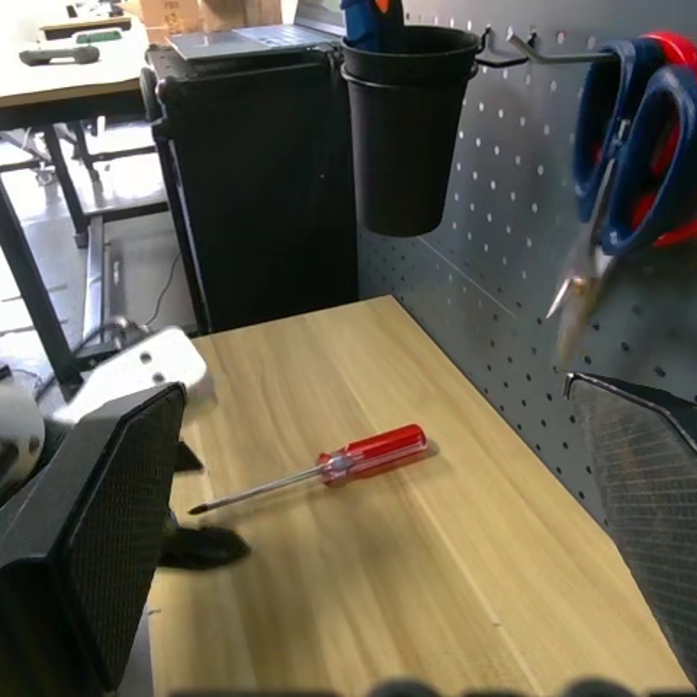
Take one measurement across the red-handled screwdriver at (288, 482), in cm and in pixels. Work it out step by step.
Actual size ≈ 17.7 cm
Endpoints: (193, 513), (425, 439)
Size in the image = √((425 − 193)² + (513 − 439)²) = 244 px
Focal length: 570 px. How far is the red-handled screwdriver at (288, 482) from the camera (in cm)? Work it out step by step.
Depth = focal length × actual size ÷ size in the image = 570 × 17.7 ÷ 244 = 41.3 cm
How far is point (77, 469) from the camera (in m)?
0.071
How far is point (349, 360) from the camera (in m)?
0.536
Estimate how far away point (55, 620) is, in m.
0.063
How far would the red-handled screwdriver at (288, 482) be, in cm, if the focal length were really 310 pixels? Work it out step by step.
Depth = focal length × actual size ÷ size in the image = 310 × 17.7 ÷ 244 = 22.5 cm
